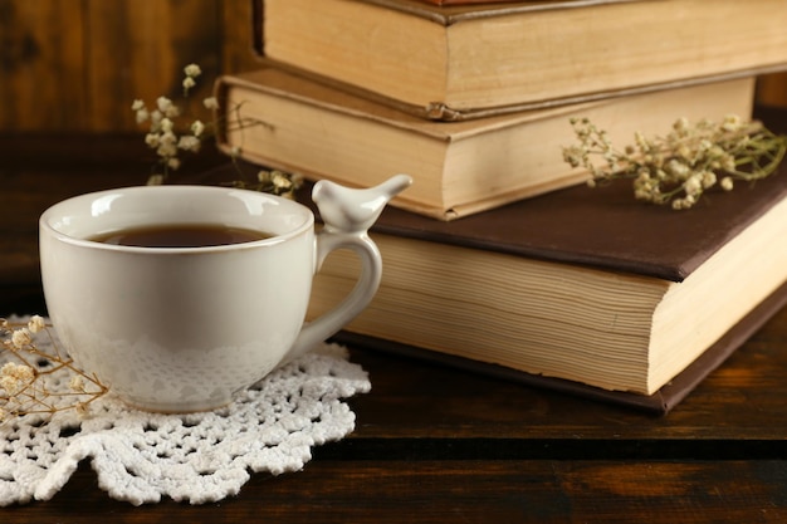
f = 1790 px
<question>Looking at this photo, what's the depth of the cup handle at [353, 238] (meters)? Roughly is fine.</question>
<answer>0.67 m.</answer>
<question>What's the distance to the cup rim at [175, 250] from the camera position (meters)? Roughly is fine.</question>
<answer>0.60 m.</answer>
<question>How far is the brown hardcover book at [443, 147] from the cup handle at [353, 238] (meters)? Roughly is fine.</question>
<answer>0.07 m.</answer>
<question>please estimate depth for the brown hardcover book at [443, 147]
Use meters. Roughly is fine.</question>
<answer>0.71 m.</answer>
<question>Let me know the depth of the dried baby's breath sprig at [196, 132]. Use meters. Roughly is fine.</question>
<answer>0.76 m.</answer>
